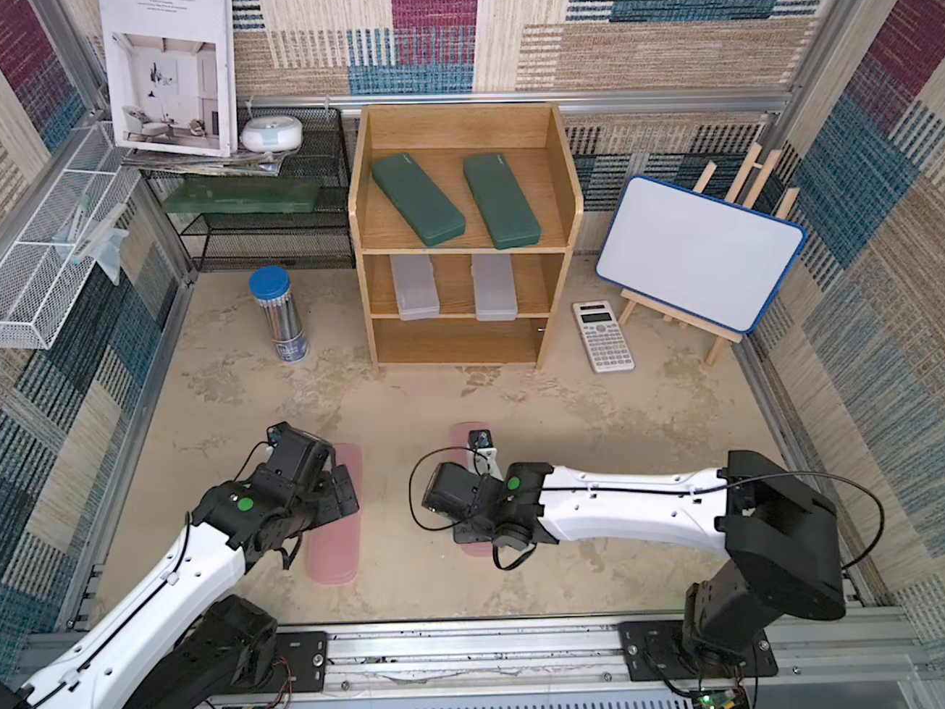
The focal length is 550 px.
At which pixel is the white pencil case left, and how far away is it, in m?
(416, 288), 0.933 m
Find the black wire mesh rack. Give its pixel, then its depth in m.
(216, 242), 1.208 m
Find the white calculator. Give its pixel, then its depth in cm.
(603, 339), 107.6 cm
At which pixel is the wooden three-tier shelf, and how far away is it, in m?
(472, 214), 0.858 m
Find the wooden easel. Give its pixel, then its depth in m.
(632, 299), 1.065 m
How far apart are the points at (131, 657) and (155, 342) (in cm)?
81.6
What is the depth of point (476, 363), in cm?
104.5
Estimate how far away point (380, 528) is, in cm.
86.4
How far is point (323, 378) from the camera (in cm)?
104.8
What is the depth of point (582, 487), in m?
0.552
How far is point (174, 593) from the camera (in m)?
0.486
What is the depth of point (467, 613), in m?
0.792
